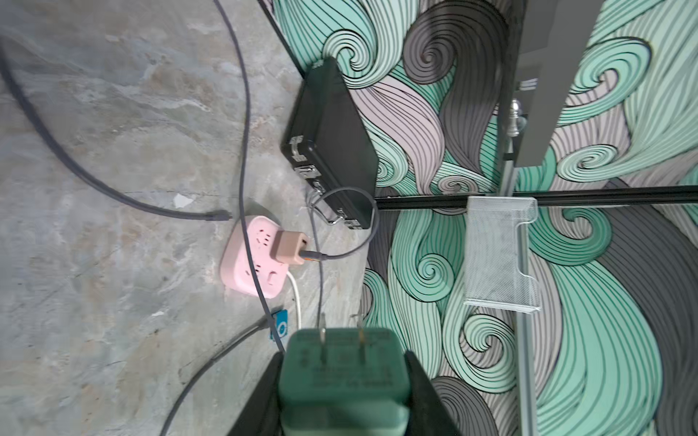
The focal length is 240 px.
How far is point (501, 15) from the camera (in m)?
0.367
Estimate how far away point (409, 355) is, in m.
0.090
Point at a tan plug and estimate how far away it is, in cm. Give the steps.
Location: (289, 247)
Opposite edges: (286, 263), (293, 231)
Size in the image = sqrt((293 - 286)^2 + (263 - 231)^2) = 33 px
True size ≈ 4.3 cm
Depth = focal length * true size / size in the image = 240 * 4.3 / 33 = 31.3 cm
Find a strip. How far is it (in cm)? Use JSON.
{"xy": [237, 267], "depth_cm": 30.1}
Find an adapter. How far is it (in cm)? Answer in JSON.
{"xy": [344, 377], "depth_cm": 7.2}
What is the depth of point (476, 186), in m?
0.720
